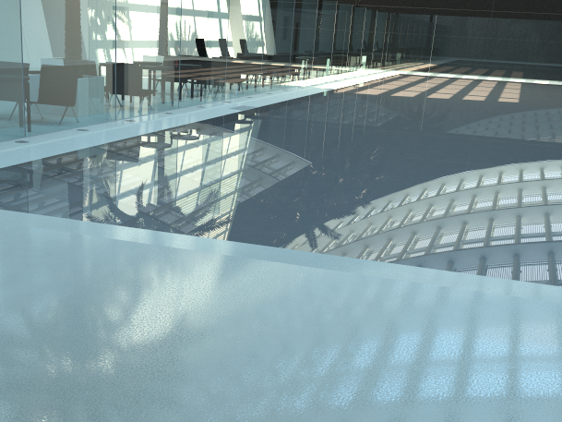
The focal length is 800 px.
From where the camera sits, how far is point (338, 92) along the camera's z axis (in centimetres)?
2504

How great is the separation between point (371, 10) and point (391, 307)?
32711 millimetres

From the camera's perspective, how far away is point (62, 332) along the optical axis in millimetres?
4314

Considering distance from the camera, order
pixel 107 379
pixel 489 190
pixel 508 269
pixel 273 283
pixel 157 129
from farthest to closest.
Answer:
pixel 157 129 → pixel 489 190 → pixel 508 269 → pixel 273 283 → pixel 107 379

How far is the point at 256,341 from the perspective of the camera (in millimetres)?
4413

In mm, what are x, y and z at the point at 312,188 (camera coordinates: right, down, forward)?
(350, -237, 9334)

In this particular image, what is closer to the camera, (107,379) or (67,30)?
(107,379)

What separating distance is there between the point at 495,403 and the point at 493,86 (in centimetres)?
3143

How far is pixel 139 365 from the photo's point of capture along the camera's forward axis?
3962 millimetres

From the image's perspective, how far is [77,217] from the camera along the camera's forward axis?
283 inches

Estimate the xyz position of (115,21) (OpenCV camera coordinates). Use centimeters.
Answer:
(-277, -312, 1392)

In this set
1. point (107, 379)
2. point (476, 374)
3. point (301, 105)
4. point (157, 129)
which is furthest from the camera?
point (301, 105)

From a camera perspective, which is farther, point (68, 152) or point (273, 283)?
point (68, 152)

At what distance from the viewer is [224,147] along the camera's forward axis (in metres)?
12.2

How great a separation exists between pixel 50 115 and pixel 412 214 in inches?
248

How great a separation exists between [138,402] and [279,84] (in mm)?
20902

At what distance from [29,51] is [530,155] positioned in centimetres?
782

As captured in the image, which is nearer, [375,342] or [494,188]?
[375,342]

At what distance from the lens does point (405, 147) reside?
44.2 ft

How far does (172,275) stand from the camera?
5.51 metres

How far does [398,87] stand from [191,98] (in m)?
13.5

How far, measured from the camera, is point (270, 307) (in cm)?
501

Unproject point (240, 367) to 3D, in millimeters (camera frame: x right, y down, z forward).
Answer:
(-205, 791, 4039)
